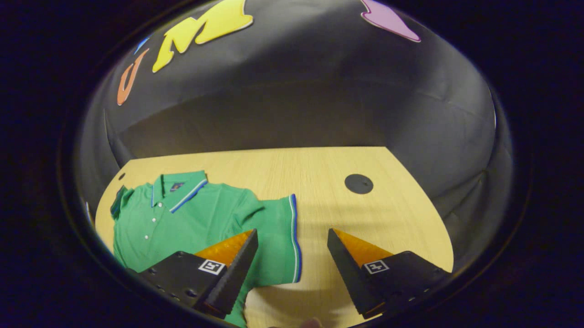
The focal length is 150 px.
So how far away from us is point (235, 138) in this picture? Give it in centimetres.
Depth: 34.1 centimetres.
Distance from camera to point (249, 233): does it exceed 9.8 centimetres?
Yep.
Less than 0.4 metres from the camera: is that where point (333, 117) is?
Yep.
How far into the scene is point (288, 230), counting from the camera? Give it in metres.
0.172 metres from the camera.
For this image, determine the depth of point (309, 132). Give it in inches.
Depth: 13.0 inches.
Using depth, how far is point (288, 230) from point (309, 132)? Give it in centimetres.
Straight line: 24.8 centimetres.
